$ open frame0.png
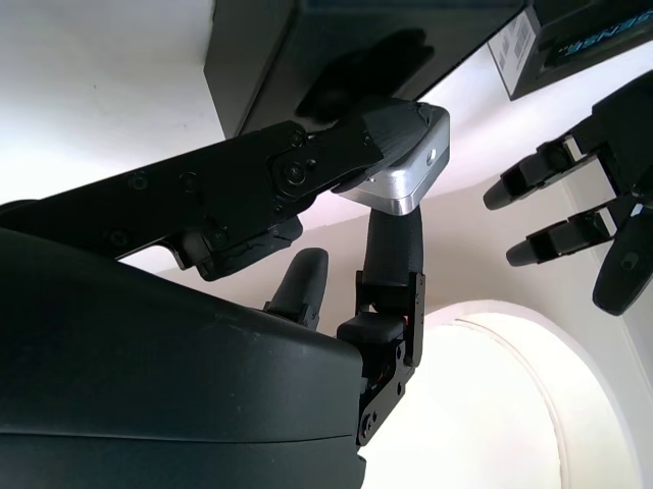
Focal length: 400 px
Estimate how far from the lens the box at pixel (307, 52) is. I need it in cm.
11.2 cm.
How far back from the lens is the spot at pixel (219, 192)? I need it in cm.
8.2 cm.
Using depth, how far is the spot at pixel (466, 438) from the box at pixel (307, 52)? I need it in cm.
114.3 cm.
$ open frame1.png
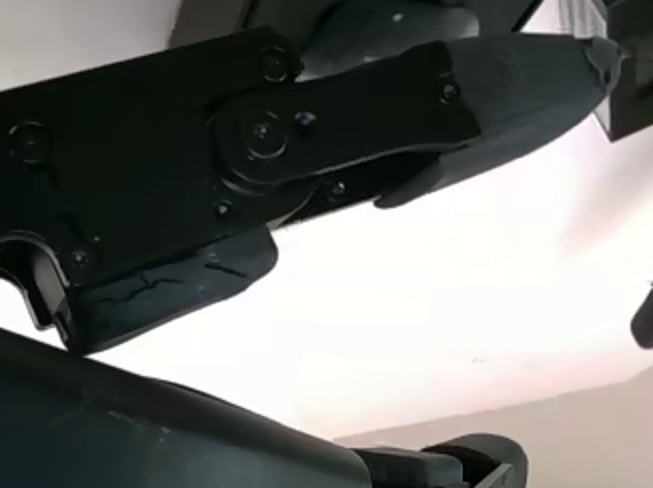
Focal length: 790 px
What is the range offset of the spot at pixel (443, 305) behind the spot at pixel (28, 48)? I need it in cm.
29.4 cm.
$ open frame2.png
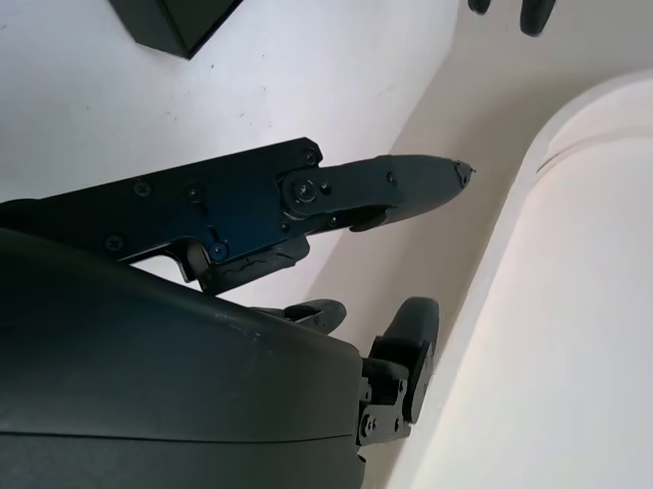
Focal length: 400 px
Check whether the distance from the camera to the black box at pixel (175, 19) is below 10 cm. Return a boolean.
False
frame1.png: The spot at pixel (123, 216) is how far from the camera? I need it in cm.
8.3 cm.
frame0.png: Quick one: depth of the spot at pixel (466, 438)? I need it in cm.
104.5 cm.
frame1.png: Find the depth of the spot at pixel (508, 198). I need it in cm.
41.7 cm.
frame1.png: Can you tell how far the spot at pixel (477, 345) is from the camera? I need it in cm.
63.9 cm.
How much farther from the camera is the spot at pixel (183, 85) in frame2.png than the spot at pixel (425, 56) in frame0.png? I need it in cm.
10.7 cm.
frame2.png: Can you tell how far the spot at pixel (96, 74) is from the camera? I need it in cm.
20.2 cm.
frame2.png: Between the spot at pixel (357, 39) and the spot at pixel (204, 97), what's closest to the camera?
The spot at pixel (204, 97).
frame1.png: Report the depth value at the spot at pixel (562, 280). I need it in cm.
56.4 cm.
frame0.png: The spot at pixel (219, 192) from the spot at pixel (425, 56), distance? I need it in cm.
9.8 cm.
